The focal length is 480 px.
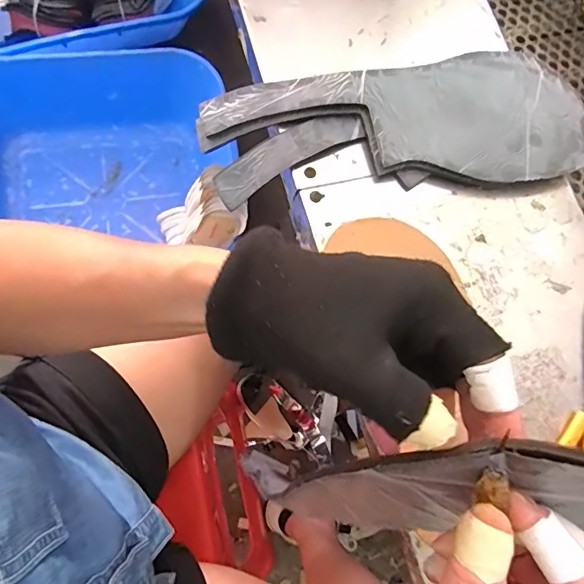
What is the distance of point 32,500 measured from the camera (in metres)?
0.230

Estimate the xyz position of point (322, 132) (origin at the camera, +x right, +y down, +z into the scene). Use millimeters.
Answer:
(26, -135, 408)

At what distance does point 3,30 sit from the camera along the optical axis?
113.1cm

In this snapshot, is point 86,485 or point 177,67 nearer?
point 86,485

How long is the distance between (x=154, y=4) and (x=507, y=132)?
112.7cm

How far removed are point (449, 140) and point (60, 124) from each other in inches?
39.07

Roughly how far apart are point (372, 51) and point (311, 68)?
5.8 centimetres

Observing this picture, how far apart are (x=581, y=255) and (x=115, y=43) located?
108.7 centimetres

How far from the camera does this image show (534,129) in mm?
411

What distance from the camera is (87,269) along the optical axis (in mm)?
231

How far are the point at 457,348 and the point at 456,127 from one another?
0.285m

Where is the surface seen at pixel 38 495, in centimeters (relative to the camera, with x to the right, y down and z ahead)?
(-12.6, 10.1, 24.0)

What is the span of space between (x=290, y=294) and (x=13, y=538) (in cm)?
15.3

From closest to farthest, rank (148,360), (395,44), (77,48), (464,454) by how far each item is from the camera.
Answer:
(464,454) → (395,44) → (148,360) → (77,48)

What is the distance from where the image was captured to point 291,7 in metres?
0.444

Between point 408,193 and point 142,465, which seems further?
point 142,465

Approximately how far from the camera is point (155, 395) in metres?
0.486

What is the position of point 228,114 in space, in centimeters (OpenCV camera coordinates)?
(-5.5, -15.3, 41.5)

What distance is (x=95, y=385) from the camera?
1.531 ft

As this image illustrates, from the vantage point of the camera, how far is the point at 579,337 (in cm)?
38.3

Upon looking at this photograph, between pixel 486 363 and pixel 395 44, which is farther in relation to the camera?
pixel 395 44

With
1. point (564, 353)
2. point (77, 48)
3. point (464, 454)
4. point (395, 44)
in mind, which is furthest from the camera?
point (77, 48)

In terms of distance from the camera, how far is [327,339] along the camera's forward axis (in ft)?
0.572
